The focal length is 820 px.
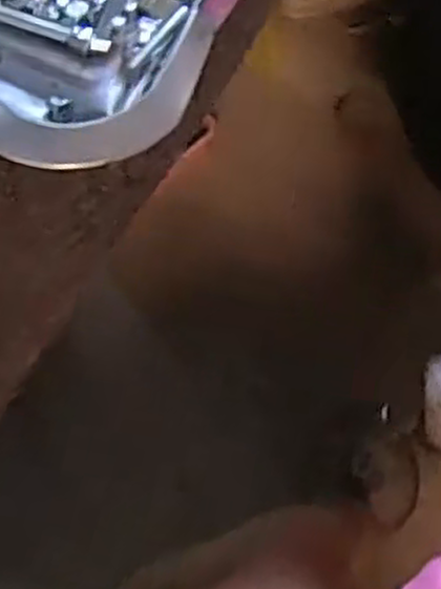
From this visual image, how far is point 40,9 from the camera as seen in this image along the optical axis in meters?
0.26

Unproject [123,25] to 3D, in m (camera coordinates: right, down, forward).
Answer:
(-0.031, -0.084, 0.250)

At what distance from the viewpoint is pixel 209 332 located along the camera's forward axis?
867 mm

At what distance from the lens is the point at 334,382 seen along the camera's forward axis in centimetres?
84.9

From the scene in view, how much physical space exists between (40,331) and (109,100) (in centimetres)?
7.8

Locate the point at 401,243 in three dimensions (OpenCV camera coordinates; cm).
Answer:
(18.7, -5.3, 83.6)

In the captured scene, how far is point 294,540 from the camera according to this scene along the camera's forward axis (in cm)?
69.3

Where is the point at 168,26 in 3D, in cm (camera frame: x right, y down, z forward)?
(-1.7, -8.3, 24.7)

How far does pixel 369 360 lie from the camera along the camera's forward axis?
0.84 m

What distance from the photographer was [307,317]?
2.817ft

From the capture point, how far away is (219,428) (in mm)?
855

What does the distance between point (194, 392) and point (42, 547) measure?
0.19 metres

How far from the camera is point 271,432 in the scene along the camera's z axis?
85.2 centimetres

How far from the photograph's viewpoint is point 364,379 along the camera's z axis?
0.84 m

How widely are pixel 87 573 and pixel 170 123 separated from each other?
0.68 m
